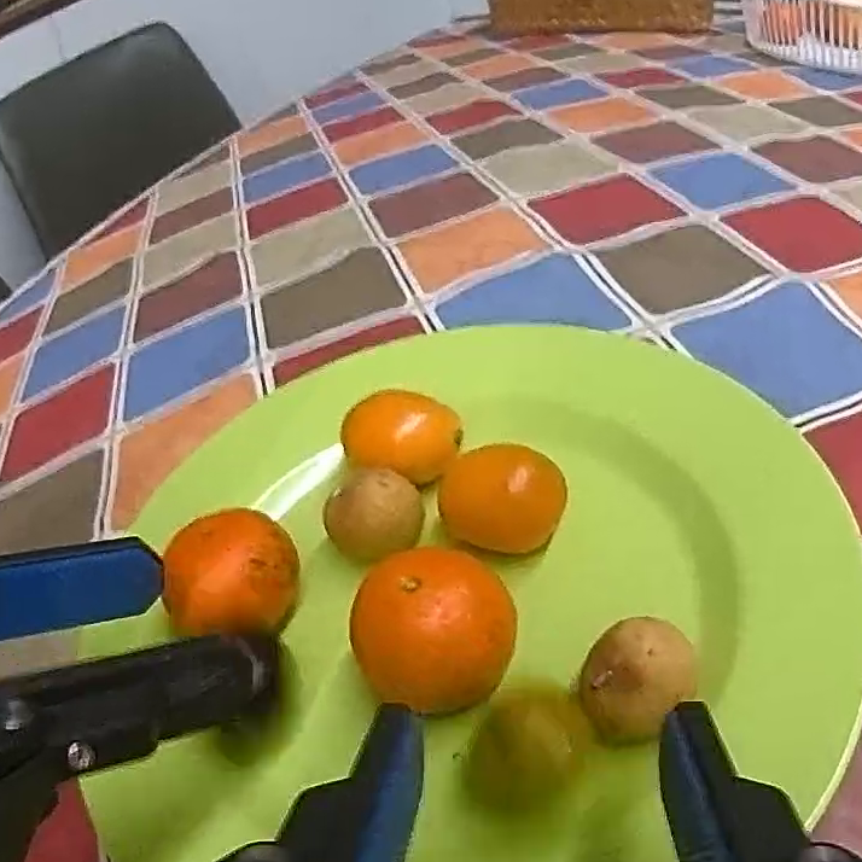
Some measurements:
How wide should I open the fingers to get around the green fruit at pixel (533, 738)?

Best guess: 23 millimeters.

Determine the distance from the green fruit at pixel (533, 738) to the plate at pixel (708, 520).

Around 86 millimeters, point to point.

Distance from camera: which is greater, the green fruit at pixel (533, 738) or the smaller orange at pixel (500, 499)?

It would be the smaller orange.

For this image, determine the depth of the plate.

The plate sits about 202 millimeters away.

